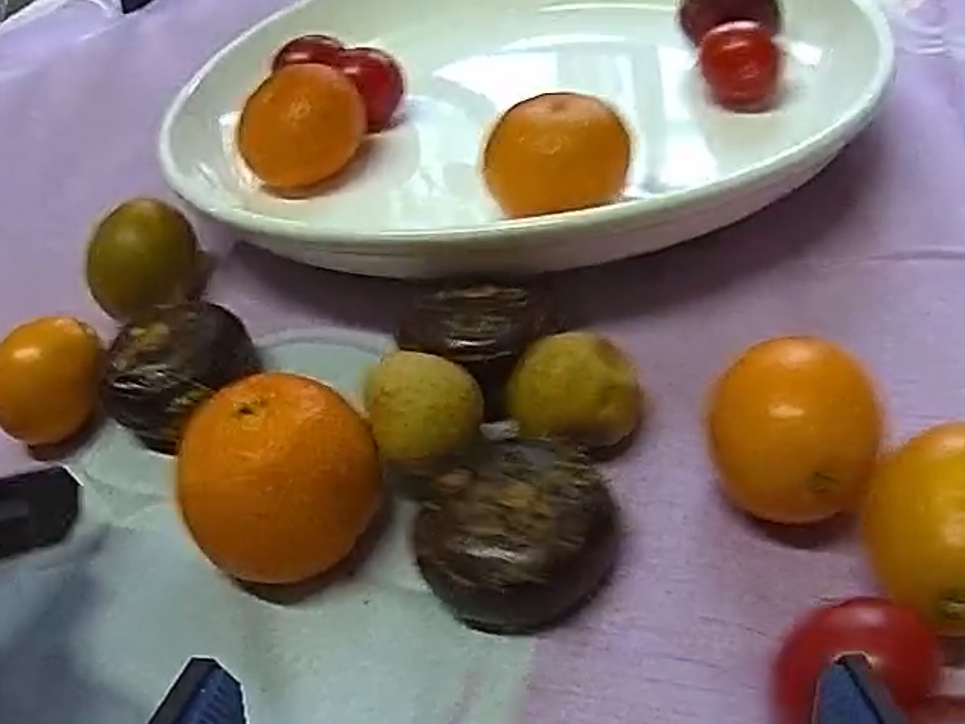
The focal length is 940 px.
> Scanning this photo from bottom to top, which do you reach first, the red tomato at (x=878, y=630) or the orange at (x=794, y=416)?
the red tomato
> If I poke the red tomato at (x=878, y=630) on its right side, will it slide toward the centre of the photo?
yes
